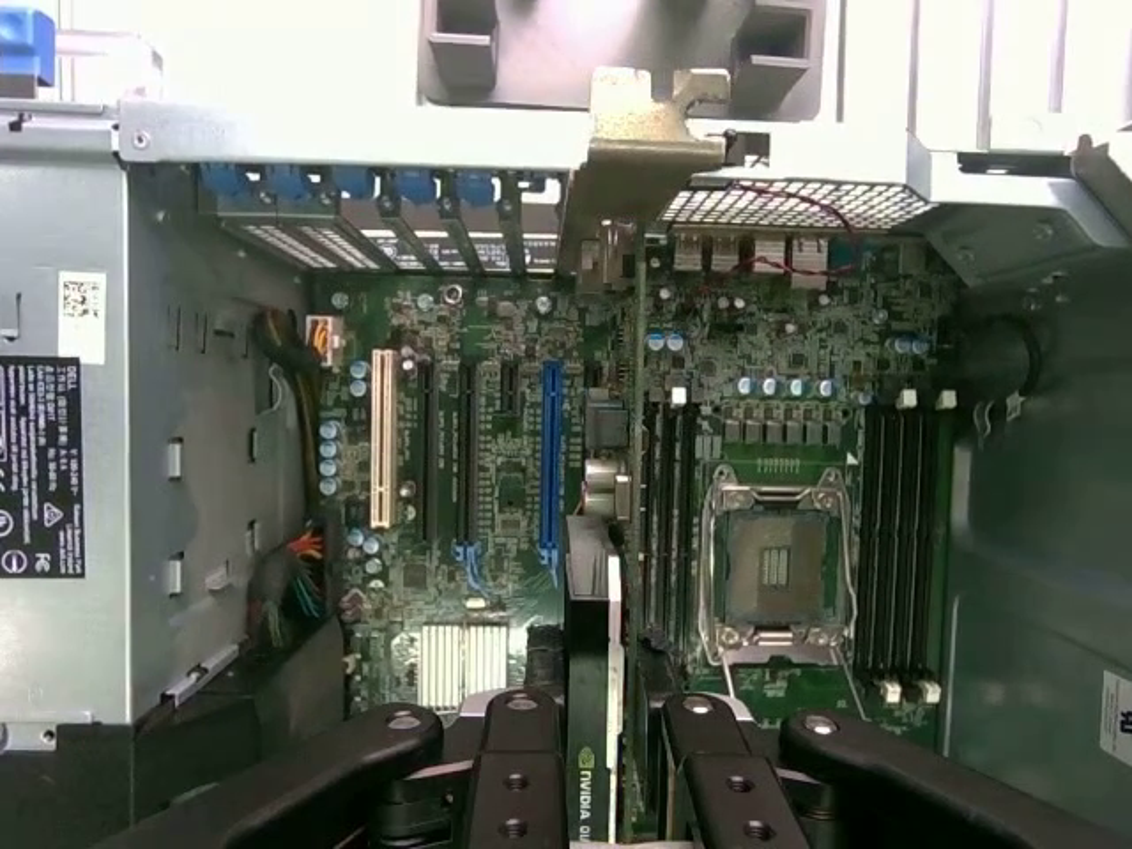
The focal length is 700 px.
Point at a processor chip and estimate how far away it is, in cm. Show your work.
Position in the image: (775, 549)
Edges: (776, 512), (776, 623)
Apparent size = 623 - 512 = 111 px
Real size ≈ 5.7 cm
Distance from the camera = focal length * real size / apparent size = 700 * 5.7 / 111 = 35.9 cm
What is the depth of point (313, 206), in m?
0.234
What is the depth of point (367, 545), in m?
0.342
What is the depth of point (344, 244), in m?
0.283
